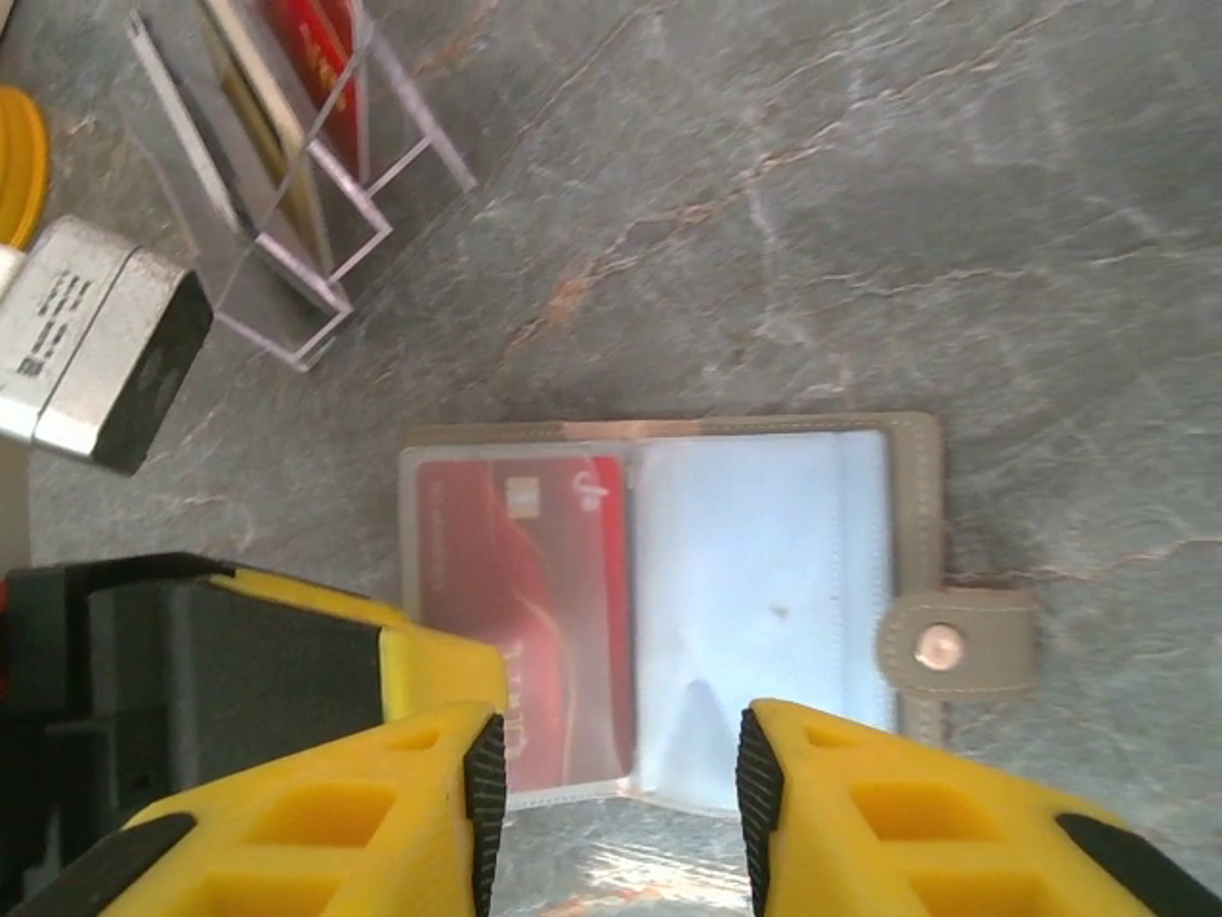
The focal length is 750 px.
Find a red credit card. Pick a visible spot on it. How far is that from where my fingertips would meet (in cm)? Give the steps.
Where the fingertips would meet: at (621, 733), depth ≈ 9.3 cm
Red credit card: at (524, 553), depth ≈ 19.6 cm
Forward = object depth - fingertip depth = 19.6 - 9.3 = 10.3 cm
Right of the fingertips ≈ -2.5 cm
Down from the fingertips ≈ -0.9 cm
Distance = √(forward² + right² + down²) = √(10.3² + (-2.5)² + (-0.9)²) = 10.6 cm
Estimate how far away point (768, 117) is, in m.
0.20
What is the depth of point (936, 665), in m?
0.15
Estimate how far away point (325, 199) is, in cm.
21.7
